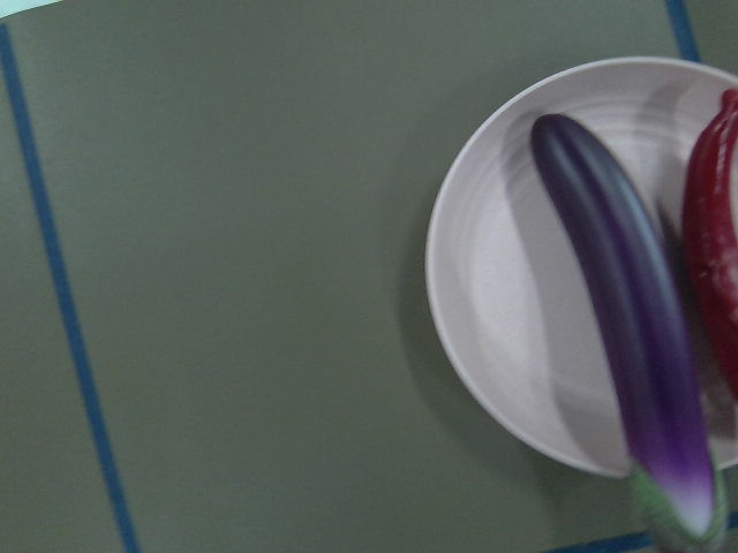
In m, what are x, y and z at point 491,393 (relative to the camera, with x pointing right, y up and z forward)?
(0.066, -0.061, 0.288)

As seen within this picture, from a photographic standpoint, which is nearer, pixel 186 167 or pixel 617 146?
pixel 617 146

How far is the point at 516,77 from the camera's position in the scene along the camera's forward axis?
0.31 metres

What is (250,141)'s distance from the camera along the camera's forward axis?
324 mm

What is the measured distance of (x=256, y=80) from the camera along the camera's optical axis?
0.32m

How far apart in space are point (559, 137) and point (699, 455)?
17.0 centimetres

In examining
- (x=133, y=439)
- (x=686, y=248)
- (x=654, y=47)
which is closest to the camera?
(x=686, y=248)

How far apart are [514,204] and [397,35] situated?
0.400 ft

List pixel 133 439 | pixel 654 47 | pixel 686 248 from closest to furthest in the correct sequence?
pixel 686 248 < pixel 654 47 < pixel 133 439

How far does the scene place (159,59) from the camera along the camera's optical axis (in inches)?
13.03

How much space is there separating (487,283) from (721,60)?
18.4 cm

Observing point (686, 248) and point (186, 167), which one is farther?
point (186, 167)

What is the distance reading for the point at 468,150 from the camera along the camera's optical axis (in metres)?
0.28

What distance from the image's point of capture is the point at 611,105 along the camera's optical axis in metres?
0.29

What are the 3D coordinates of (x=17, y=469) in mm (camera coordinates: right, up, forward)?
(-224, -121, 340)

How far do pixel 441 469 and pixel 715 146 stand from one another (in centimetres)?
23.0

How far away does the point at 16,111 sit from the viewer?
33.9cm

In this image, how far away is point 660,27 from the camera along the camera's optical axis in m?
0.30

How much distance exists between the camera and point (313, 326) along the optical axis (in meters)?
0.32

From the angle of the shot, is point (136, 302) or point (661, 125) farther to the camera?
point (136, 302)

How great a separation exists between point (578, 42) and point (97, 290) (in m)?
0.32

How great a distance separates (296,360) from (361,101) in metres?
0.16

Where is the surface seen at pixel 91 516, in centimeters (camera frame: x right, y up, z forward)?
(-17.5, -14.9, 33.6)
